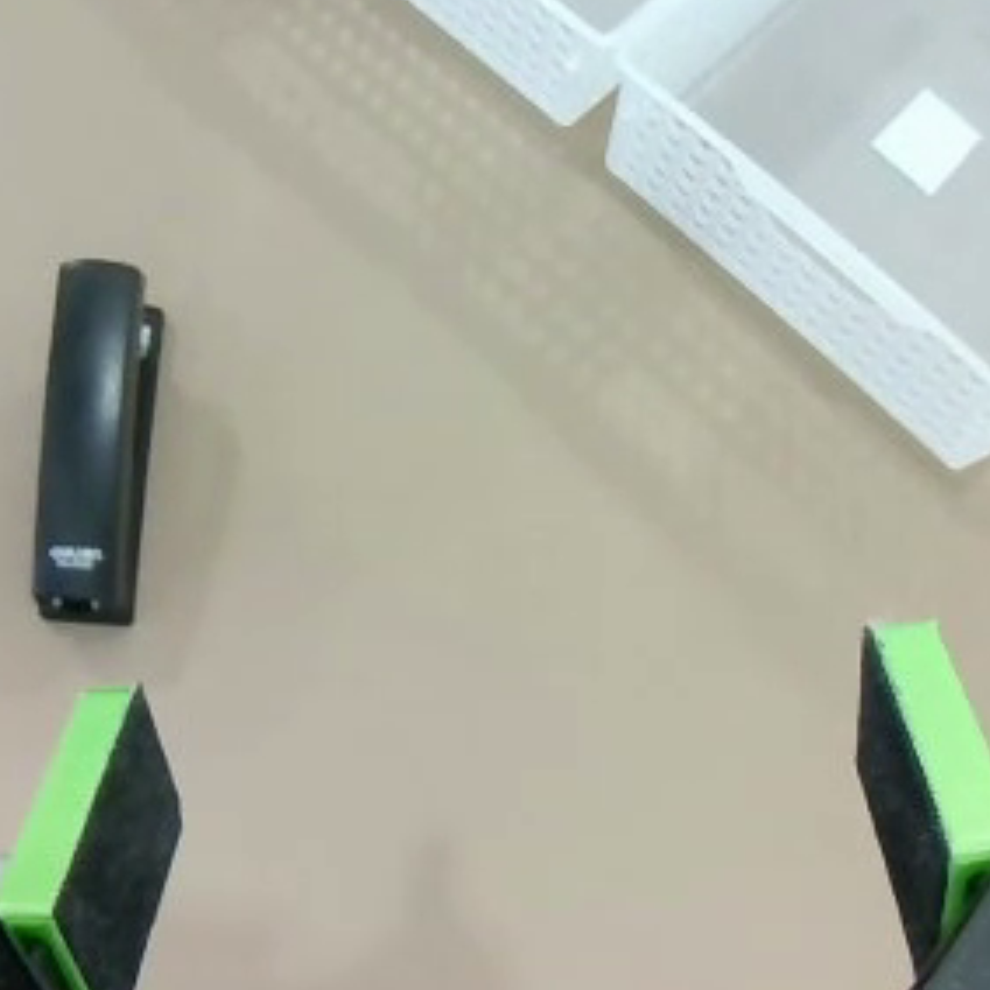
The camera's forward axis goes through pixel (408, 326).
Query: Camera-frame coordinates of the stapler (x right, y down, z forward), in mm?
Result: -104, 36, 398
